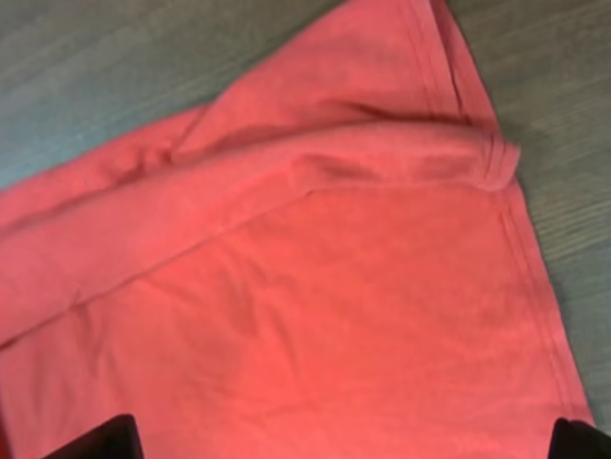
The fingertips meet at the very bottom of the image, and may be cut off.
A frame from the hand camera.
Q: Compute the distance along the gripper's forward axis from the finger tips to the red cloth at (260, 279).
Options: 32.7 cm | 20.4 cm | 52.5 cm
A: 20.4 cm
Q: Tell me which way, left or right, the TCP should go for the red cloth at (260, 279).
Options: right | left
A: left
